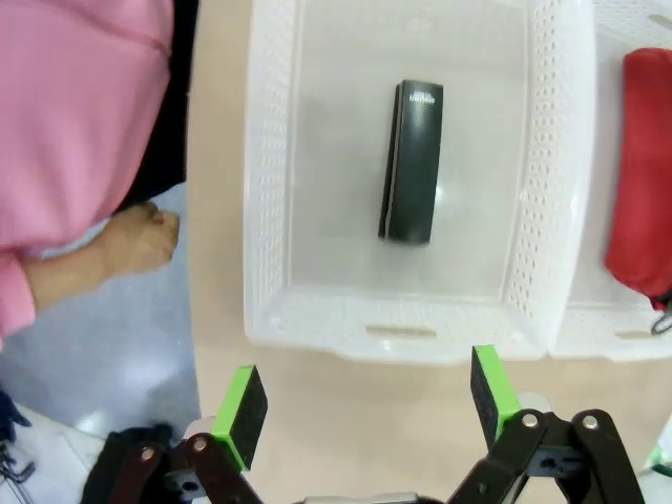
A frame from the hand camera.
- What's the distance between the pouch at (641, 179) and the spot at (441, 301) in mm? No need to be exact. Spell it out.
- two hundred two millimetres
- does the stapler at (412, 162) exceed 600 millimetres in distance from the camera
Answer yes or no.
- no
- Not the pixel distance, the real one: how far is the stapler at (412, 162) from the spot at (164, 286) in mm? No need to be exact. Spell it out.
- one thousand three hundred twenty-one millimetres
